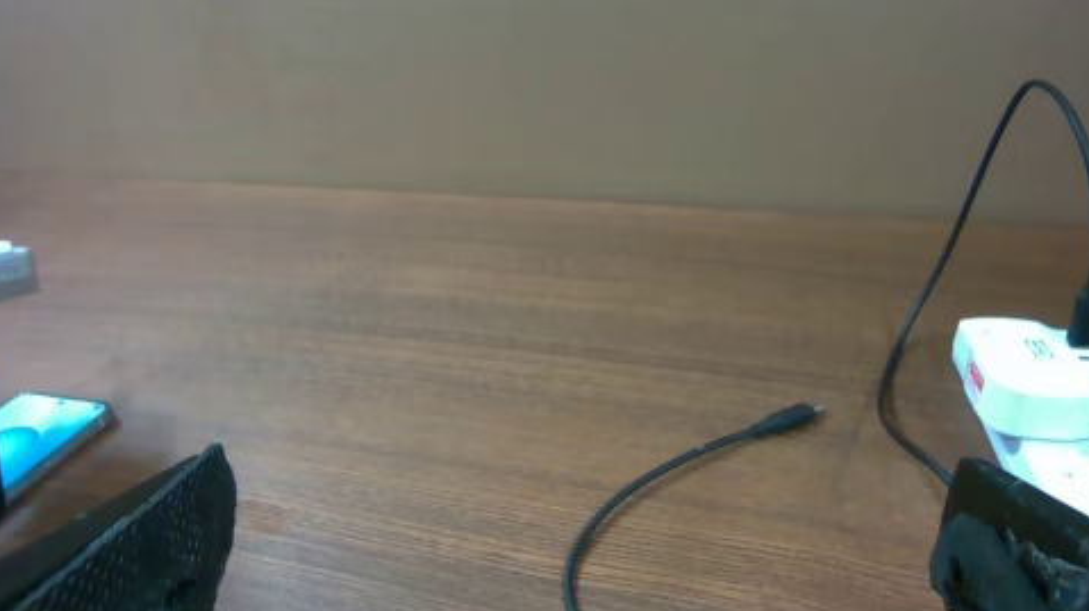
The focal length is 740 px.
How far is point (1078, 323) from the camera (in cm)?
32.7
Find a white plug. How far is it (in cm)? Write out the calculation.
Position in the image: (1053, 391)
Edges: (1048, 439), (1057, 331)
Size in the image = sqrt((1057 - 1048)^2 + (439 - 331)^2) = 108 px
Physical size ≈ 5.0 cm
Depth = focal length * physical size / size in the image = 740 * 5.0 / 108 = 34.3 cm
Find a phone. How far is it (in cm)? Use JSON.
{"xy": [46, 425], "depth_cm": 39.1}
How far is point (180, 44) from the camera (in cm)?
68.9
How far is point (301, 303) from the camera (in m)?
0.515
